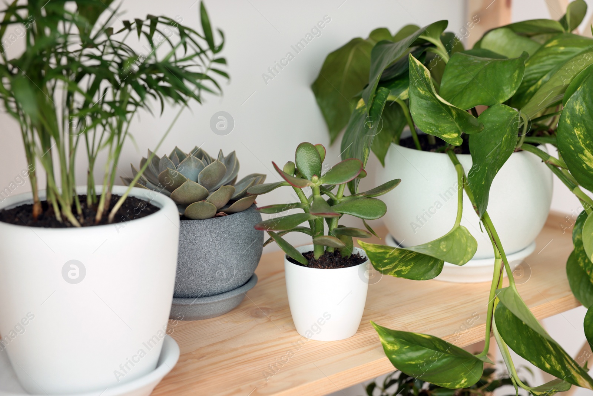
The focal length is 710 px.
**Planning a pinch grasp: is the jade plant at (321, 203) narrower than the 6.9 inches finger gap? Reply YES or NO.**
YES

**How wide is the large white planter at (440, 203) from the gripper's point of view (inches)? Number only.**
6.8

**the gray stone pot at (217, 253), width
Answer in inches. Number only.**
4.2

